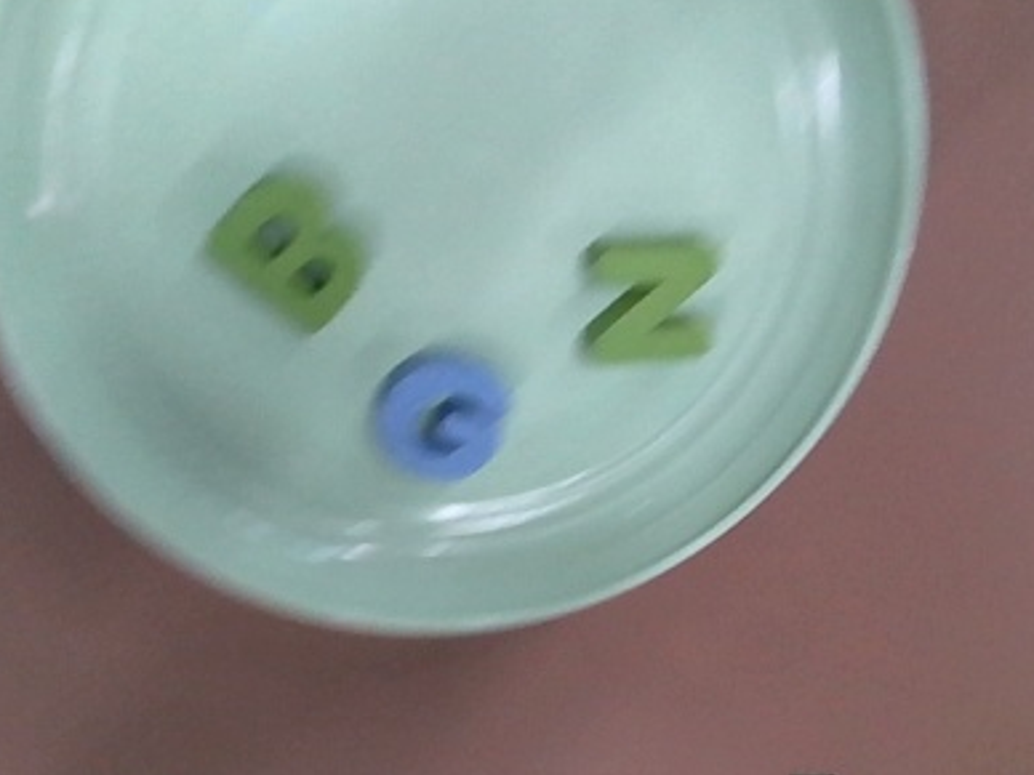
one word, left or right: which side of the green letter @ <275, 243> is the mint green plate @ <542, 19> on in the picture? Right.
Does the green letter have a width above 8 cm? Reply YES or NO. NO.
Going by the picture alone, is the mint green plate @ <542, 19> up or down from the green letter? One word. Up.
